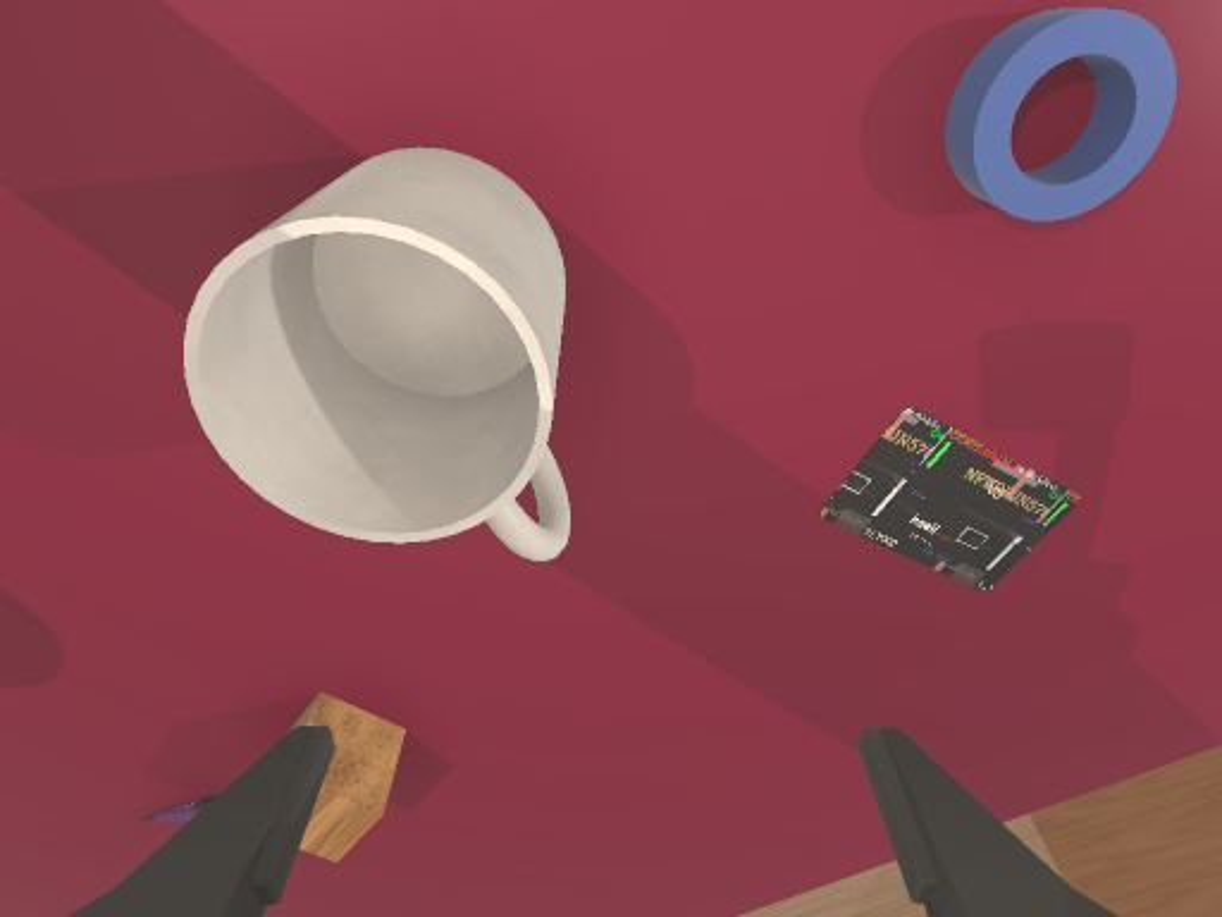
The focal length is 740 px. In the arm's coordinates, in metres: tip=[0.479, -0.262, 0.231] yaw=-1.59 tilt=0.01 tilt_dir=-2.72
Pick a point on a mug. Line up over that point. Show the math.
Mug: at (392, 357)
Where the gripper would land: (598, 319)
Error right in the image ≈ -0.069 m
Error up in the image ≈ -0.012 m
Image right, in the arm's axes = (cos(yaw), sin(yaw)) = (cos(-1.59), sin(-1.59)) = (-0.019, -1.000)
Image up, in the arm's axes = (-sin(yaw), cos(yaw)) = (1.000, -0.019)
Move = error right × image right + error up × image up = -0.069 × (-0.019, -1.000) + (-0.012) × (1.000, -0.019) = (-0.011, 0.069) m
Goal = tip + move = (0.479, -0.262) + (-0.011, 0.069) = (0.468, -0.193) m
Distance to move = √((-0.011)² + 0.069²) = 0.070 m
Lined up before the move (within 0.02 m)? 0.070 ≥ 0.02, so no
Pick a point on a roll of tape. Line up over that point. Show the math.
Roll of tape: at (1108, 134)
Where the gripper would land: (598, 319)
Error right in the image ≈ 0.140 m
Error up in the image ≈ 0.060 m
Image right, in the arm's axes = (cos(yaw), sin(yaw)) = (cos(-1.59), sin(-1.59)) = (-0.019, -1.000)
Image up, in the arm's axes = (-sin(yaw), cos(yaw)) = (1.000, -0.019)
Move = error right × image right + error up × image up = 0.140 × (-0.019, -1.000) + 0.060 × (1.000, -0.019) = (0.057, -0.141) m
Goal = tip + move = (0.479, -0.262) + (0.057, -0.141) = (0.536, -0.403) m
Distance to move = √(0.057² + (-0.141)²) = 0.152 m
Lined up before the move (within 0.02 m)? 0.152 ≥ 0.02, so no
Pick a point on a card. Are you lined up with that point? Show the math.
Card: at (948, 500)
Where the gripper would land: (598, 319)
Error right in the image ≈ 0.133 m
Error up in the image ≈ -0.071 m
Image right, in the arm's axes = (cos(yaw), sin(yaw)) = (cos(-1.59), sin(-1.59)) = (-0.019, -1.000)
Image up, in the arm's axes = (-sin(yaw), cos(yaw)) = (1.000, -0.019)
Move = error right × image right + error up × image up = 0.133 × (-0.019, -1.000) + (-0.071) × (1.000, -0.019) = (-0.074, -0.132) m
Goal = tip + move = (0.479, -0.262) + (-0.074, -0.132) = (0.405, -0.394) m
Distance to move = √((-0.074)² + (-0.132)²) = 0.151 m
Lined up (within 0.02 m)? 0.151 ≥ 0.02, so no
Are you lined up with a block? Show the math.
Block: at (349, 774)
Where the gripper would land: (598, 319)
Error right in the image ≈ -0.104 m
Error up in the image ≈ -0.192 m
Image right, in the arm's axes = (cos(yaw), sin(yaw)) = (cos(-1.59), sin(-1.59)) = (-0.019, -1.000)
Image up, in the arm's axes = (-sin(yaw), cos(yaw)) = (1.000, -0.019)
Move = error right × image right + error up × image up = -0.104 × (-0.019, -1.000) + (-0.192) × (1.000, -0.019) = (-0.190, 0.108) m
Goal = tip + move = (0.479, -0.262) + (-0.190, 0.108) = (0.289, -0.154) m
Distance to move = √((-0.190)² + 0.108²) = 0.219 m
Lined up (within 0.02 m)? 0.219 ≥ 0.02, so no
